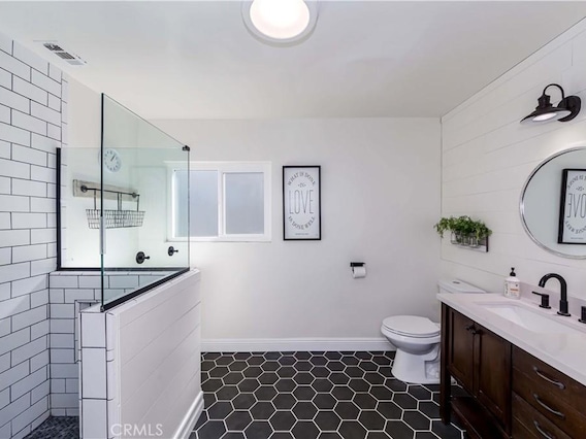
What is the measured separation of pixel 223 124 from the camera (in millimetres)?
2705

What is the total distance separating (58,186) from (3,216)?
381 millimetres

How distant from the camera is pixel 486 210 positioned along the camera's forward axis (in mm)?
2161

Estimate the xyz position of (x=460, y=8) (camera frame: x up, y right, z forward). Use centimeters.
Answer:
(101, 80, 135)

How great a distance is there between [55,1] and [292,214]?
83.3 inches

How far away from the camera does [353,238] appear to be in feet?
9.10

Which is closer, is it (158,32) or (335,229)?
(158,32)

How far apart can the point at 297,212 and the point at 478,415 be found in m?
1.94

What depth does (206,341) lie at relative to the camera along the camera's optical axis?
271cm

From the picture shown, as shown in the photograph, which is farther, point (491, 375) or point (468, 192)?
point (468, 192)

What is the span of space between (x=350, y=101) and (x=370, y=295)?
185 centimetres

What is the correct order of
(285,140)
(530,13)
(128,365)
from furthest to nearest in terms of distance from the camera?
(285,140) → (530,13) → (128,365)

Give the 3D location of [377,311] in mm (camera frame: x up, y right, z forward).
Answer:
(-928, 837, 2786)

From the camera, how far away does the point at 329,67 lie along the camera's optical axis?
1.81 meters

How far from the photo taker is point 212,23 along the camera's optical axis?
139cm

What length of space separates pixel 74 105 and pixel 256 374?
2543 mm

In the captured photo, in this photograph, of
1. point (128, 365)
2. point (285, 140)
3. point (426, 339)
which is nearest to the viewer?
point (128, 365)

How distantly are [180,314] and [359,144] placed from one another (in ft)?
7.25

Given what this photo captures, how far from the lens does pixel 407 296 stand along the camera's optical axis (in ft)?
9.16

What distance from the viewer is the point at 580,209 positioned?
153 centimetres

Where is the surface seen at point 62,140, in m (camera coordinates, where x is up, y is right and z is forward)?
(0.54, -1.59, 1.80)

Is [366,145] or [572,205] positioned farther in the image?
[366,145]

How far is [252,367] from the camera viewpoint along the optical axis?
2.45 metres
